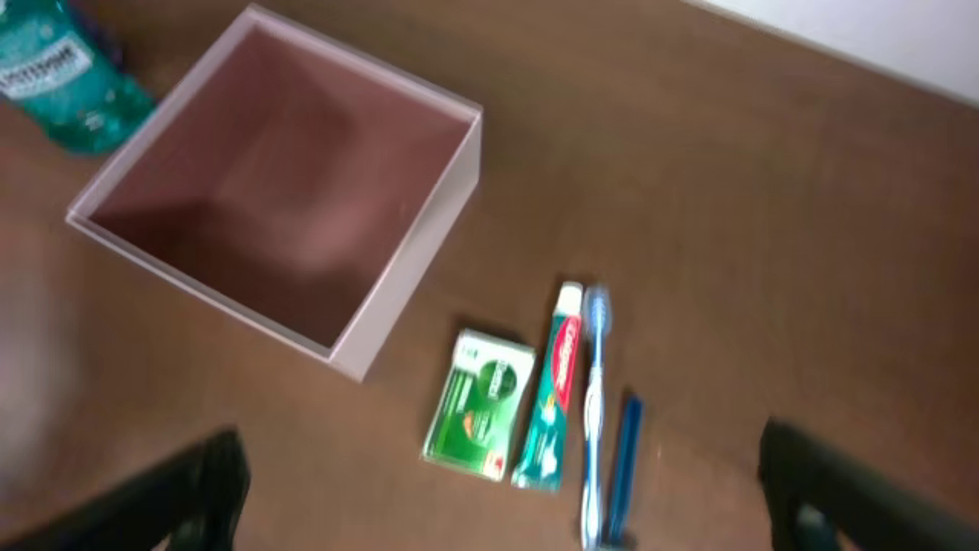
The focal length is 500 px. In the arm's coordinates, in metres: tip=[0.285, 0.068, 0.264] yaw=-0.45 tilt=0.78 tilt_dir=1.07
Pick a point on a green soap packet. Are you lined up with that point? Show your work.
Green soap packet: pixel (470, 430)
Where the gripper would land if lowered vertically: (465, 456)
Offset right in the picture ≈ 0.003 m
Offset up in the picture ≈ 0.016 m
Picture right, in the arm's axes = (cos(yaw), sin(yaw)) = (cos(-0.45), sin(-0.45)) = (0.900, -0.435)
Picture up, in the arm's axes = (-sin(yaw), cos(yaw)) = (0.435, 0.900)
Move = offset right × picture right + offset up × picture up = 0.003 × (0.900, -0.435) + 0.016 × (0.435, 0.900) = (0.010, 0.013) m
Target = tip + move = (0.285, 0.068) + (0.010, 0.013) = (0.295, 0.081) m
Length of the move = √(0.010² + 0.013²) = 0.016 m
Lined up (within 0.02 m)? 0.016 < 0.02, so yes
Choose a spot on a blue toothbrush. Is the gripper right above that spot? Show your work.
Blue toothbrush: pixel (597, 297)
Where the gripper would land if lowered vertically: (465, 456)
Offset right in the picture ≈ 0.097 m
Offset up in the picture ≈ 0.114 m
Picture right, in the arm's axes = (cos(yaw), sin(yaw)) = (cos(-0.45), sin(-0.45)) = (0.900, -0.435)
Picture up, in the arm's axes = (-sin(yaw), cos(yaw)) = (0.435, 0.900)
Move = offset right × picture right + offset up × picture up = 0.097 × (0.900, -0.435) + 0.114 × (0.435, 0.900) = (0.137, 0.060) m
Target = tip + move = (0.285, 0.068) + (0.137, 0.060) = (0.422, 0.128) m
Length of the move = √(0.137² + 0.060²) = 0.150 m
Lined up (within 0.02 m)? 0.150 ≥ 0.02, so no
